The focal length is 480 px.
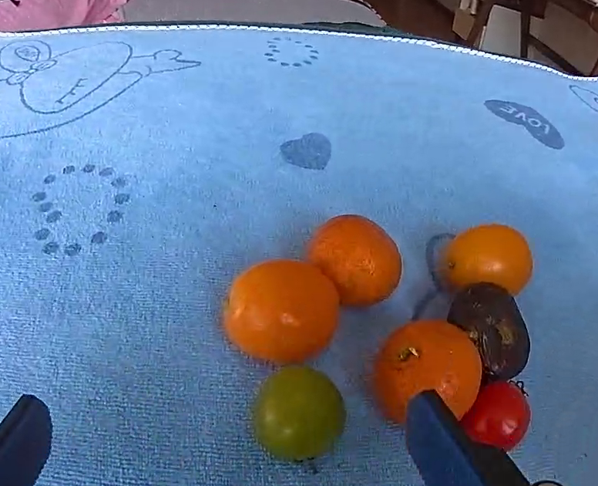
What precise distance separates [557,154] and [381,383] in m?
0.271

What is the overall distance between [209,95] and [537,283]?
9.10 inches

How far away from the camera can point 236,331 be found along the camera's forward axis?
15.7cm

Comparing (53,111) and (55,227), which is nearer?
(55,227)

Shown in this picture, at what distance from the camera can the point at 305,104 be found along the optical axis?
312 millimetres

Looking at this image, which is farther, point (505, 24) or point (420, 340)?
point (505, 24)

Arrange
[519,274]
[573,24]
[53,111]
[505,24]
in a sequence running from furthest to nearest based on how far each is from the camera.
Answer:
[505,24]
[573,24]
[53,111]
[519,274]

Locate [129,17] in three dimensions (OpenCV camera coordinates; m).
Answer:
(-0.586, -0.833, 1.512)

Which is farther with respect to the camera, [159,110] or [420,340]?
[159,110]

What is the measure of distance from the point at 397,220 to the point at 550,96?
12.08 inches

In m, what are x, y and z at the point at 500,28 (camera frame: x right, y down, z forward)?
(1.253, -1.280, 2.482)

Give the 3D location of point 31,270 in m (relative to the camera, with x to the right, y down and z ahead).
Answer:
(-0.113, 0.011, 0.179)

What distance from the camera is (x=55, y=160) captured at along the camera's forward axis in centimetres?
23.5

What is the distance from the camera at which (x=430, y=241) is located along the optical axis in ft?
0.764

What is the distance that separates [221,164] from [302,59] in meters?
0.177

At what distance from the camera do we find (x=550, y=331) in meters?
0.203

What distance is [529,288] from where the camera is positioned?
222 mm

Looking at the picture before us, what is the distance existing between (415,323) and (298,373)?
0.151 ft

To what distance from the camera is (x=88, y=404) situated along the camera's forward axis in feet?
0.470

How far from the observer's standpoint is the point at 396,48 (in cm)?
44.2

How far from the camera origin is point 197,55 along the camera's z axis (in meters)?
0.353

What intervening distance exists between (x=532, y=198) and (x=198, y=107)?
220mm

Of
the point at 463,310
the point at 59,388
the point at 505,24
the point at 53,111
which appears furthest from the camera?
the point at 505,24
